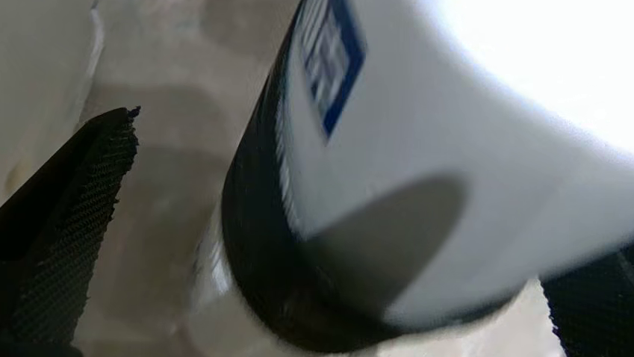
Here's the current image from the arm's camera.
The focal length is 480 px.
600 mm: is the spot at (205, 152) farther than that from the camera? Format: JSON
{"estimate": false}
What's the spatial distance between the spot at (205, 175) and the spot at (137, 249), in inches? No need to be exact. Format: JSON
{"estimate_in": 2}
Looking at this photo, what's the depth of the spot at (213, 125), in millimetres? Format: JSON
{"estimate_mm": 303}
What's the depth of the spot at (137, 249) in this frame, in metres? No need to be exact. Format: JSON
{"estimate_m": 0.26}
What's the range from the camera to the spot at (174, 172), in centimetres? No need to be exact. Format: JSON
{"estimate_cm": 28}
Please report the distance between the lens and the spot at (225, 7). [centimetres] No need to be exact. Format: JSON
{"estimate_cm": 34}
